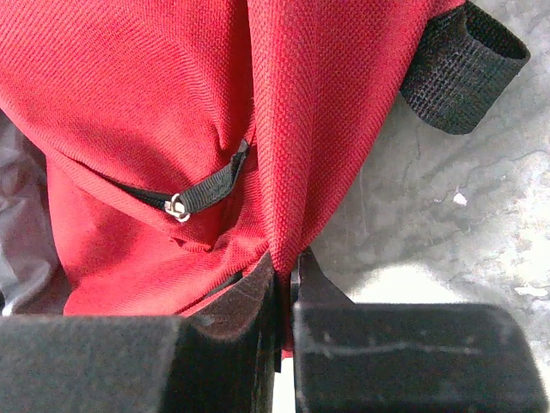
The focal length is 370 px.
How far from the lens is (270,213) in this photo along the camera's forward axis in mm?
108

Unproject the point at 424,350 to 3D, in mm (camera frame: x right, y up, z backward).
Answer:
(12, -12, -30)

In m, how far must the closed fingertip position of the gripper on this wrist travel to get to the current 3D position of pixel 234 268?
0.030

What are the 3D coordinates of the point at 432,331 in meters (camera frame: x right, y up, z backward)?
(0.014, -0.011, -0.031)

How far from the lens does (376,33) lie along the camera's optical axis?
9.1 cm

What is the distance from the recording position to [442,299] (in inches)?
5.18

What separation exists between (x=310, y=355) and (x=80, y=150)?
15.2 centimetres

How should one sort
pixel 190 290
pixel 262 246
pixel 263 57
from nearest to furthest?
pixel 263 57
pixel 262 246
pixel 190 290

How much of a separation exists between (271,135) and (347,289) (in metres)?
0.096

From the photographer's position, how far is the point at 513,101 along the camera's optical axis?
10.1 cm

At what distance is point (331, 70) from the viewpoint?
0.094 m

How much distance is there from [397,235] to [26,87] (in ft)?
0.487

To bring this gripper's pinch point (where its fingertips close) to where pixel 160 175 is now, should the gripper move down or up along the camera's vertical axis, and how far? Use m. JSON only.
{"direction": "up", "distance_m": 0.031}

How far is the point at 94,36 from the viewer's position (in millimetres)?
131

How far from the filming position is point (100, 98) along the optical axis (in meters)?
0.146

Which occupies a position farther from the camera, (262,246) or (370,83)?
(262,246)

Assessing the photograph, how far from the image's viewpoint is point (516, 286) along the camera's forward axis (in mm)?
111

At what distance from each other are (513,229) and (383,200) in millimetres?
47

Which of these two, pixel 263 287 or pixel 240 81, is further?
pixel 240 81

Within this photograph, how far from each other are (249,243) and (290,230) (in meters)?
0.051

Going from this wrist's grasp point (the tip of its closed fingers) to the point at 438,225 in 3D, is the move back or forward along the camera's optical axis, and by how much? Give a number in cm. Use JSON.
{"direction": "back", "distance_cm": 2.3}

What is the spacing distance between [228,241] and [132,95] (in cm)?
7.1

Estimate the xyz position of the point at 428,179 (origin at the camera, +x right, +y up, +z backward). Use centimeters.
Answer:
(5.4, 0.9, -12.6)

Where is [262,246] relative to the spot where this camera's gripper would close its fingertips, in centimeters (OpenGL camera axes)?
(-1.2, 0.2, -0.5)

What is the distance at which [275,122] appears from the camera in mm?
94

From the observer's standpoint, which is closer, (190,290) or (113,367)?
(113,367)

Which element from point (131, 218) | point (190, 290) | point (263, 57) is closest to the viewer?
point (263, 57)
